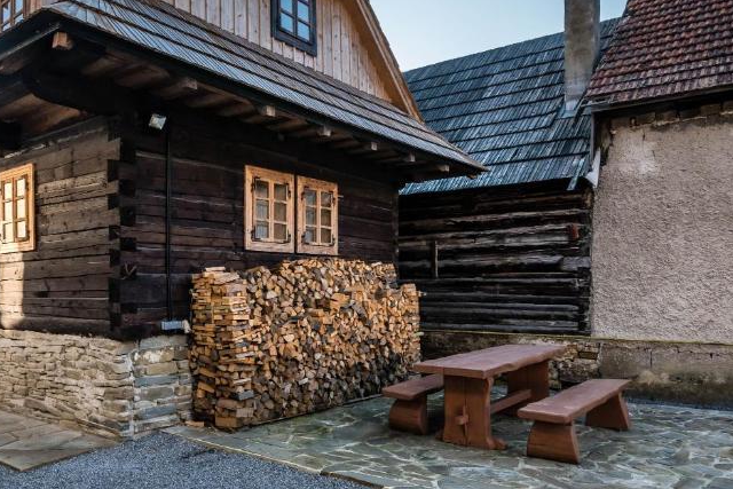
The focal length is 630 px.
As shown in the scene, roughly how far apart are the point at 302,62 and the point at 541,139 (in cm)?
448

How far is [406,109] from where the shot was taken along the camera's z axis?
11.5 m

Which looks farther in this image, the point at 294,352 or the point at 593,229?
the point at 593,229

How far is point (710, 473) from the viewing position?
5.89 m

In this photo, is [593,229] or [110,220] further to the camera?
[593,229]

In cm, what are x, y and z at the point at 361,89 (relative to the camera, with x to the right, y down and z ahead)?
(-11, -261, 1060)

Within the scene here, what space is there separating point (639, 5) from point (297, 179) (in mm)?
7747

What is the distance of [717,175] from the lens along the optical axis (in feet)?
31.2

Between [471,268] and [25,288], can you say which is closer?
[25,288]

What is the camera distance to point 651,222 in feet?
32.7

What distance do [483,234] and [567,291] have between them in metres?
1.64

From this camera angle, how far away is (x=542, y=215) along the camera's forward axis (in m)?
10.8

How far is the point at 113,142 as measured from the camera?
602 centimetres

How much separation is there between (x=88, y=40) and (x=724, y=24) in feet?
31.8

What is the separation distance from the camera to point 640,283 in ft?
33.0

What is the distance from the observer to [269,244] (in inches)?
309

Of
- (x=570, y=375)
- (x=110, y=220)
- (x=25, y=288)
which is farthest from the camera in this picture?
(x=570, y=375)

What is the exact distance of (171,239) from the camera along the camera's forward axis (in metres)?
6.52

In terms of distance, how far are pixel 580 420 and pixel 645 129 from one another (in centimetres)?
465

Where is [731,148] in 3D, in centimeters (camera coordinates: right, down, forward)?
(497, -136, 947)

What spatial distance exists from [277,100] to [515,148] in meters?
5.93

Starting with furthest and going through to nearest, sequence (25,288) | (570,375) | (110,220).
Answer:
(570,375) → (25,288) → (110,220)

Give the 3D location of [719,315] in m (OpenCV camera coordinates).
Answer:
(4.76, 0.94, 9.50)
